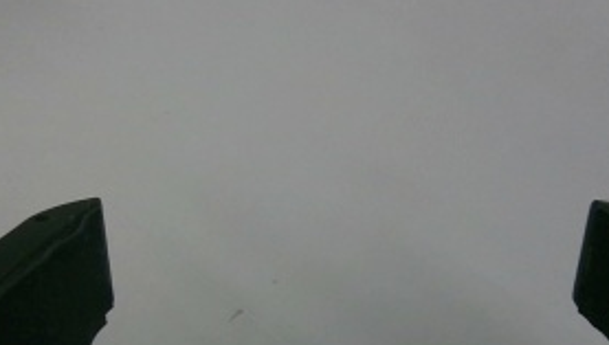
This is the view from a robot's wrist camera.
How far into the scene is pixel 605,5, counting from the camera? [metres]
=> 0.301
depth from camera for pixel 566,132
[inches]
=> 9.2
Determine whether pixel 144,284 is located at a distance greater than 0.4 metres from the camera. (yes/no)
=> no
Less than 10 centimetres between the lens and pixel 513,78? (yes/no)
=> no
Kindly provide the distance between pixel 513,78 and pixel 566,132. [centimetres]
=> 4.3
